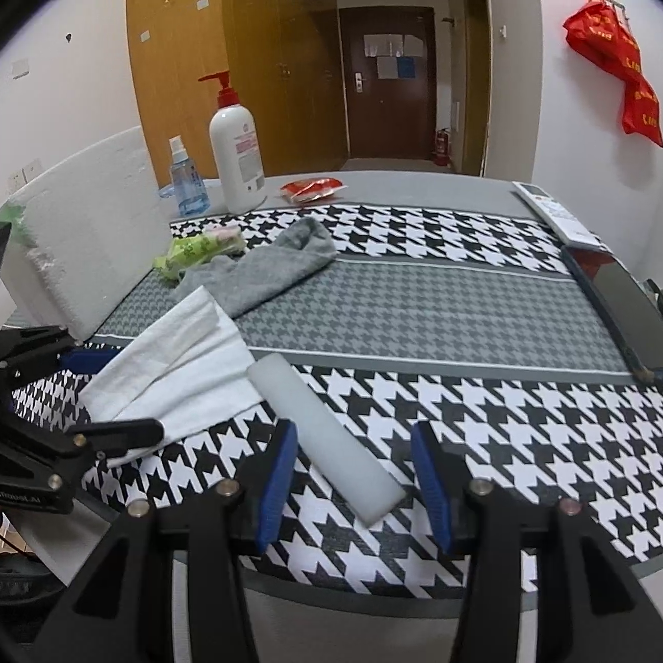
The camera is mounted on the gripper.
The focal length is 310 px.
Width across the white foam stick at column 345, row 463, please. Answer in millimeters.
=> roughly 22 mm
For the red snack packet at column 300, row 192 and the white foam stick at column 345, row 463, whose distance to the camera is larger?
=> The farther one is the red snack packet.
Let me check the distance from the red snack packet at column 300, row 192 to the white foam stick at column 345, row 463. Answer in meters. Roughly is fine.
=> I'd say 0.32 m.
